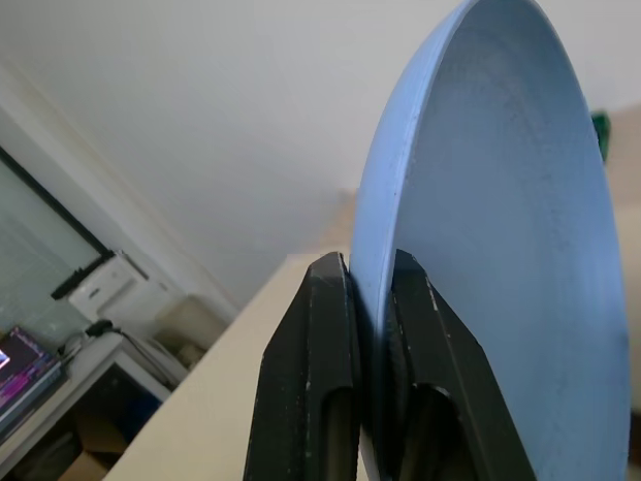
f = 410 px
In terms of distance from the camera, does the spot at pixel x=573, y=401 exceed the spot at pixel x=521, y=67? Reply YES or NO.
YES
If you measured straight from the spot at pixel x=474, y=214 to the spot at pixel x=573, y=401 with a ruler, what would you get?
4.0 inches
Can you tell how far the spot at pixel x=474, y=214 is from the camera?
5.8 inches
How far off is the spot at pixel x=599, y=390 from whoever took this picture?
7.1 inches
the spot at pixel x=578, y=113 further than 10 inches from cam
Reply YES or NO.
NO
